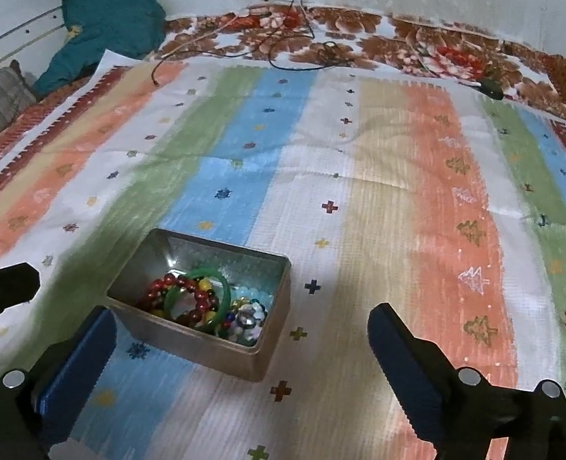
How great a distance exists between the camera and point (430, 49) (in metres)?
0.753

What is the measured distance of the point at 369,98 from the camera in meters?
0.610

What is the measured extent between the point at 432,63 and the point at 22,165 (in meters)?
1.011

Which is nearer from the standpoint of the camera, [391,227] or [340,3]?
[391,227]

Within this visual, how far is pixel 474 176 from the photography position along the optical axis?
0.446 m

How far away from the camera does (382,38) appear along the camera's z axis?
0.801 m

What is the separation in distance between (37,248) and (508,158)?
77.6cm

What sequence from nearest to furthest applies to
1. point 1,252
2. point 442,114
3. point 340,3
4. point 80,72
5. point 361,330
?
point 361,330
point 1,252
point 442,114
point 80,72
point 340,3

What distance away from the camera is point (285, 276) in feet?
0.888

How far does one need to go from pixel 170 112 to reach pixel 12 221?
14.47 inches

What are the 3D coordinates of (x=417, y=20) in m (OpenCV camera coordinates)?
(0.440, -0.643, 0.812)

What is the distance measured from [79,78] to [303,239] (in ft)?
2.921

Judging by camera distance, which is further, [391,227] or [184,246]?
[391,227]

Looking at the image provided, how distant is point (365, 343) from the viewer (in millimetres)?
289

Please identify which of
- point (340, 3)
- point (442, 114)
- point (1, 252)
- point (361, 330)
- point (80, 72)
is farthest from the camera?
point (340, 3)

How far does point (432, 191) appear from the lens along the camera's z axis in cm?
42.3

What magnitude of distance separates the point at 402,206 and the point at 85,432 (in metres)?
0.430

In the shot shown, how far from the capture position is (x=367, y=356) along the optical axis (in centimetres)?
28.1

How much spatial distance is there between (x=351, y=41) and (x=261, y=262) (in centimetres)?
78.5

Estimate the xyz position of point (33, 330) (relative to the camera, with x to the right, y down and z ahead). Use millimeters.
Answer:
(-280, 118, 283)

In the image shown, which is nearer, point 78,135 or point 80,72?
point 78,135

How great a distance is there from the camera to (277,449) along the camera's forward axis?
0.710 feet

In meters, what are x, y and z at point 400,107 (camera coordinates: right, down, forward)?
(0.234, -0.235, 0.583)
